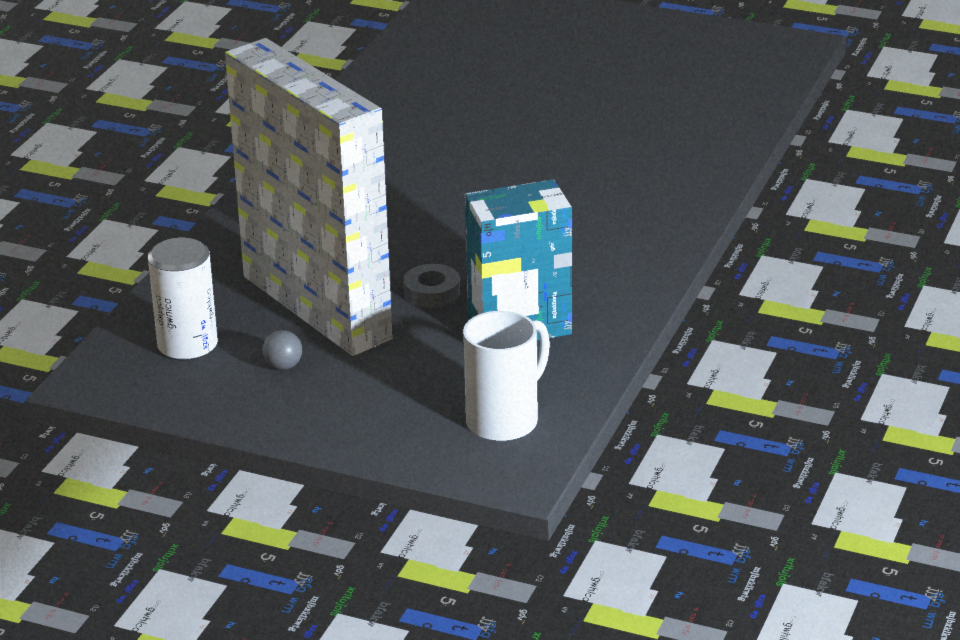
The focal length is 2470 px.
From the point at (187, 552) to the ball @ (282, 350) it is 104 cm.
The point at (392, 160) has a depth from the camera of 308 cm.
The camera sees the box @ (311, 194) at a depth of 265 cm.
The distance from the box @ (311, 194) to the mug @ (503, 373) is 31 cm.
